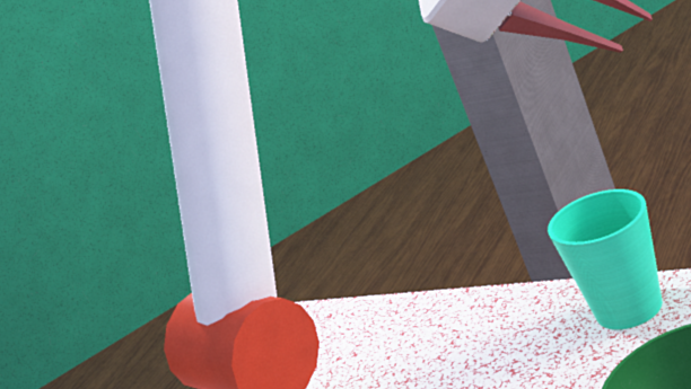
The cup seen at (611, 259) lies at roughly 0.86 m from the camera.
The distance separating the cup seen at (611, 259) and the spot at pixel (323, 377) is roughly 0.28 m.
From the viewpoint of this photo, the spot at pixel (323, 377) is 1.01 m away.
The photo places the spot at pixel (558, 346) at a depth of 0.91 m.
